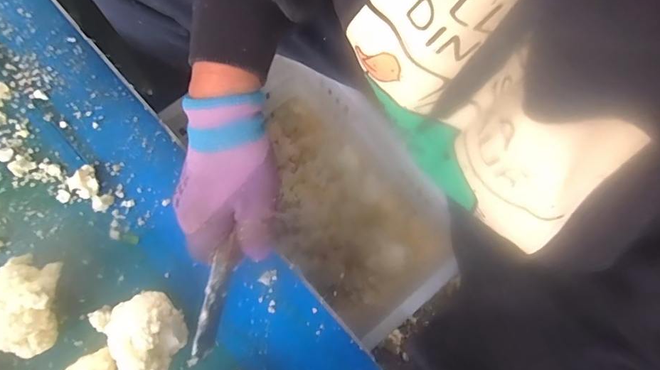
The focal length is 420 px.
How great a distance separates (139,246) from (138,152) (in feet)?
0.285

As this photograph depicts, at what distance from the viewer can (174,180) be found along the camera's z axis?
0.386 metres

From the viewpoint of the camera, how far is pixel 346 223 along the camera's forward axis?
606 millimetres

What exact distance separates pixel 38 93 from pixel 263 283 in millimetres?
272

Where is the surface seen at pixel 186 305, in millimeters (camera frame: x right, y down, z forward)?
(-124, 104, 361)

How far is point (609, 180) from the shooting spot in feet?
0.655

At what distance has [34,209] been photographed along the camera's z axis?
36.4 centimetres

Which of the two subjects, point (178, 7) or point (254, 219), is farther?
point (178, 7)

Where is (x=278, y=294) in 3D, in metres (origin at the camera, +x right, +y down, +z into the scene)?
(-0.046, 0.098, 0.377)

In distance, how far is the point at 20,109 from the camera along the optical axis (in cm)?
37.6

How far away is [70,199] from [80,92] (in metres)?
0.102

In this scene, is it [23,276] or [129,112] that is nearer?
[23,276]

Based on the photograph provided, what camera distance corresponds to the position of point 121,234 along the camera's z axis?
1.208ft

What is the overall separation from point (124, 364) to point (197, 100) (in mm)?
203

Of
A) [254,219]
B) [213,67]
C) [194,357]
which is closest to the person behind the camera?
[213,67]

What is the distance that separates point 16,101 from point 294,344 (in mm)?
336

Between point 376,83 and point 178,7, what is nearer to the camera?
point 376,83

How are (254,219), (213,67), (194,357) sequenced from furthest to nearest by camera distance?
(194,357), (254,219), (213,67)

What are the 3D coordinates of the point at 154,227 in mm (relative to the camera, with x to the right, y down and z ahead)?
(-157, 38, 373)

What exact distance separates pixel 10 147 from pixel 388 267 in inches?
16.19

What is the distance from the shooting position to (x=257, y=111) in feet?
0.883

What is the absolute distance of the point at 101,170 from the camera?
0.376 metres

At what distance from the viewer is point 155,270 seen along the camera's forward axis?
366mm
